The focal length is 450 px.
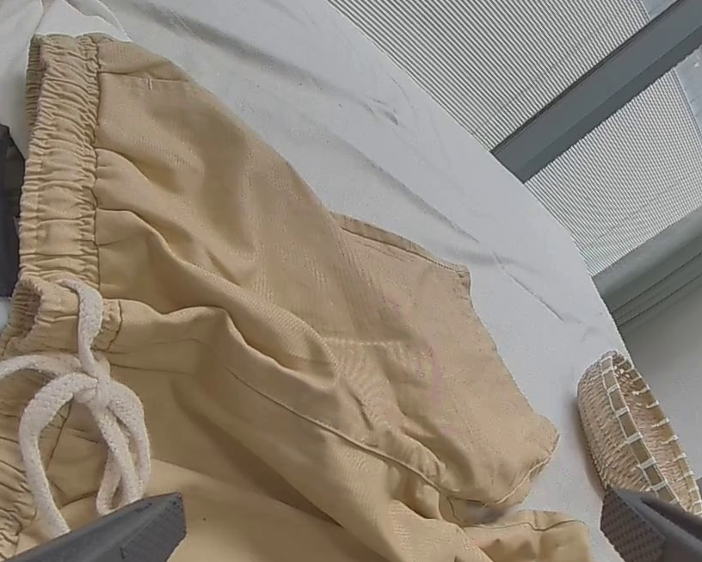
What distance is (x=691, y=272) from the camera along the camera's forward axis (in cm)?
156.1

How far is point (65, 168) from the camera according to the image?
0.162 m

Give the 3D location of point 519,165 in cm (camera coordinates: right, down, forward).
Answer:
(54.5, -37.7, 136.2)

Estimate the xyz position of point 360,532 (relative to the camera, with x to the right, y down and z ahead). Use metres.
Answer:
(0.003, 0.116, 0.190)

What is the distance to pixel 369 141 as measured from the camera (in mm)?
543

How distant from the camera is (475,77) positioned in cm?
125.0

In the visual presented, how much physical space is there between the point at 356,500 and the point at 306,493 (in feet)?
0.073

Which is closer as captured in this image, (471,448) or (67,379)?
(67,379)

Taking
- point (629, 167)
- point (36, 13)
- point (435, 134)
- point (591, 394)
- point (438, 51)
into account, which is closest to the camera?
point (36, 13)

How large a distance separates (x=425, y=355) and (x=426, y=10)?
3.753ft

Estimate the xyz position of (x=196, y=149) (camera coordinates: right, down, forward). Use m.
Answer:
(-0.082, -0.069, 0.224)

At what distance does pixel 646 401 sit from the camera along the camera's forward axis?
0.618 meters

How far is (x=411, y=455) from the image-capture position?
0.764 ft

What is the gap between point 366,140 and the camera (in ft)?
1.764

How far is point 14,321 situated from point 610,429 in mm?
548

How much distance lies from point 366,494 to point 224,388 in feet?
0.257

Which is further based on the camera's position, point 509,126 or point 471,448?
point 509,126

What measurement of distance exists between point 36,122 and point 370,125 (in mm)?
482

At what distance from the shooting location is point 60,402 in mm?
121

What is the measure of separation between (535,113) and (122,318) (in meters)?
1.503

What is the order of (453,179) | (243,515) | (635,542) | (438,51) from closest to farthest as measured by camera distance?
(635,542) → (243,515) → (453,179) → (438,51)

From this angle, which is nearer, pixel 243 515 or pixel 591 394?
pixel 243 515

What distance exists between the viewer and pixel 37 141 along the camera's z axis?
0.507 feet
